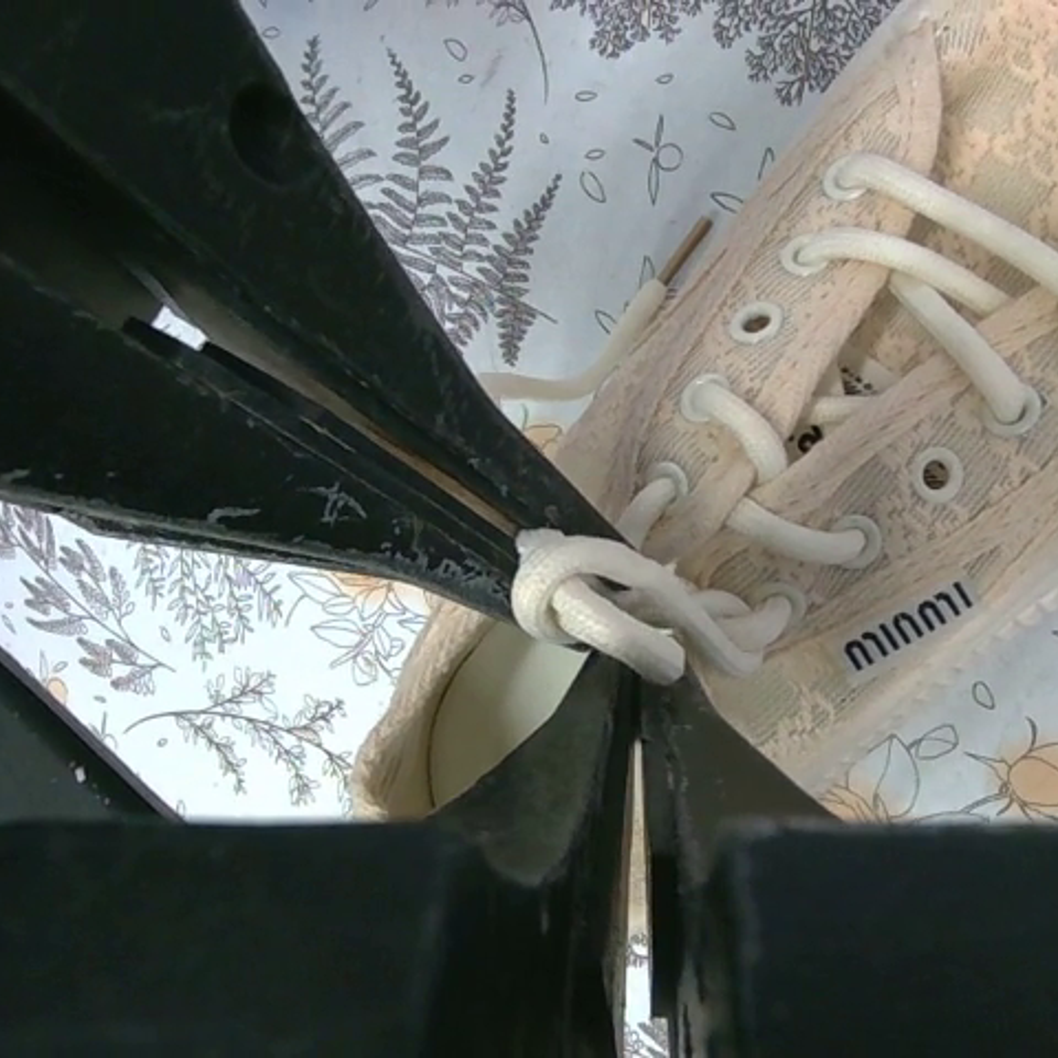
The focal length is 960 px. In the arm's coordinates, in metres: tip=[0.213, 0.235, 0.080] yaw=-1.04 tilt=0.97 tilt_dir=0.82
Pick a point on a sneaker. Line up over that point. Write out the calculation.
Sneaker: pixel (1028, 292)
Spot straight below the gripper: (774, 630)
Gap right in the picture ≈ 0.057 m
Gap up in the picture ≈ 0.057 m
Picture right, in the arm's axes = (cos(yaw), sin(yaw)) = (cos(-1.04), sin(-1.04)) = (0.506, -0.862)
Picture up, in the arm's axes = (-sin(yaw), cos(yaw)) = (0.862, 0.506)
Move = gap right × picture right + gap up × picture up = 0.057 × (0.506, -0.862) + 0.057 × (0.862, 0.506) = (0.078, -0.020) m
Target = tip + move = (0.213, 0.235) + (0.078, -0.020) = (0.291, 0.215) m
Distance to move = √(0.078² + (-0.020)²) = 0.081 m
Lined up before moving (within 0.02 m)? 0.081 ≥ 0.02, so no
